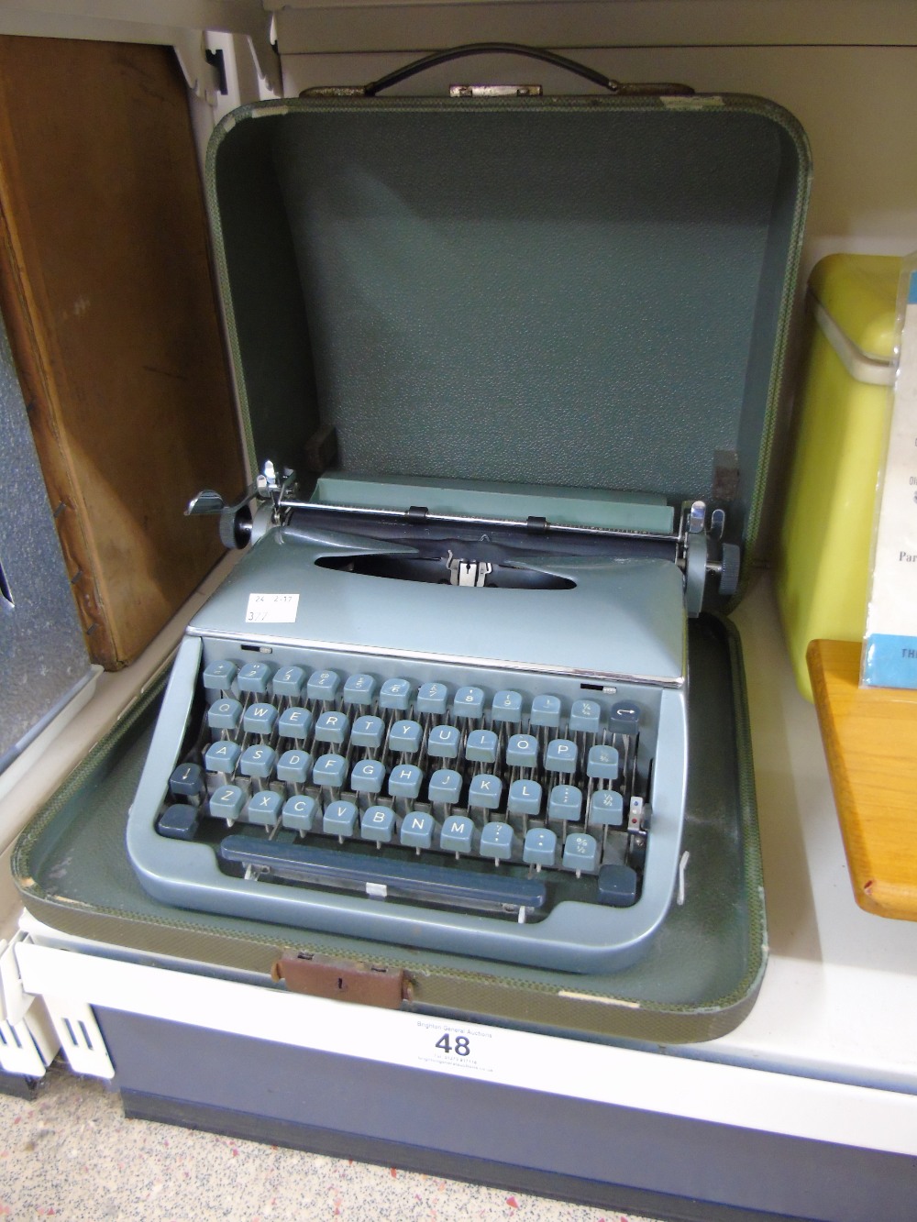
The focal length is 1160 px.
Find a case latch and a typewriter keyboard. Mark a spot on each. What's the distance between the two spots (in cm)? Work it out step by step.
Case latch: at (343, 980), depth ≈ 50.5 cm
Typewriter keyboard: at (414, 788), depth ≈ 54.1 cm
Offset across the image ≈ 8.3 cm
Depth offset = 54.1 − 50.5 = 3.6 cm
Total distance = √(offset across the image² + depth offset²) = √(8.3² + 3.6²) = 9.0 cm
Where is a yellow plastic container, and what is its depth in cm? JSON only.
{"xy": [835, 452], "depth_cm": 58.8}
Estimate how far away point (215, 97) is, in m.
0.703
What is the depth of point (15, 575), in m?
0.615
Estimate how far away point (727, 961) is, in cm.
50.8
